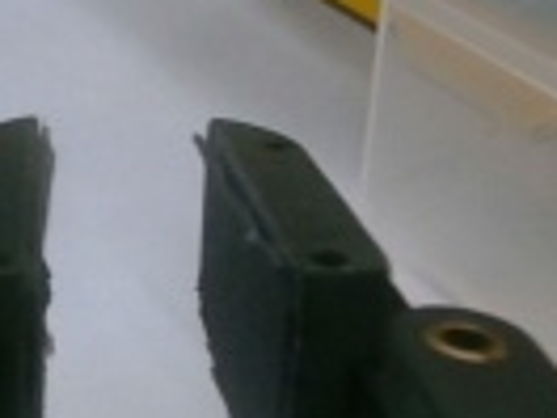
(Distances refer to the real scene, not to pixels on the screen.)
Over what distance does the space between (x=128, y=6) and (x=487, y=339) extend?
10.99 inches

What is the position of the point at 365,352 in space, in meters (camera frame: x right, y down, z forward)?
(0.006, 0.011, 0.079)

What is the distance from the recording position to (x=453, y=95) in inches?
7.28

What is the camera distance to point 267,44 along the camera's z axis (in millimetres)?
319

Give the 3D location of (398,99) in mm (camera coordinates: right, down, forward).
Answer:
(23, -23, 198)

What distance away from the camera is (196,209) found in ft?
0.831

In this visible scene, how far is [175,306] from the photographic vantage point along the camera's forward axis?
0.744ft

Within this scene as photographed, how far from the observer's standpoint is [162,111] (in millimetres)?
286

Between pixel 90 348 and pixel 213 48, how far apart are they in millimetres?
134

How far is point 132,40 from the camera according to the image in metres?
0.315

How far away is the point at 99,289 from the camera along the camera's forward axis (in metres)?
0.228

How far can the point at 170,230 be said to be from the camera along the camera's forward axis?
0.247m

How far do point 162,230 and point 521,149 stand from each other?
0.326ft

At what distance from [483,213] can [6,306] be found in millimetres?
142

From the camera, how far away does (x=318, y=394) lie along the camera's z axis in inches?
3.13

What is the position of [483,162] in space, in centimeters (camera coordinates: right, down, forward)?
(3.7, -0.9, 19.1)
